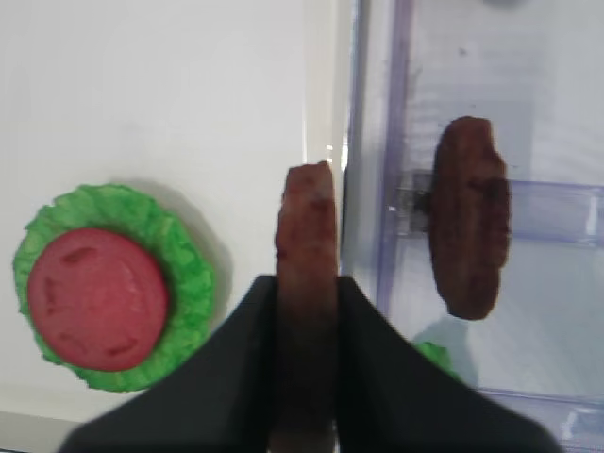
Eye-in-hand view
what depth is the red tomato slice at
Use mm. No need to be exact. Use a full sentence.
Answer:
Along the camera's viewing axis, the red tomato slice is 257 millimeters out.
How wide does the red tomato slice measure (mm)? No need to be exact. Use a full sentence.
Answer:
The span of the red tomato slice from edge to edge is 81 millimeters.
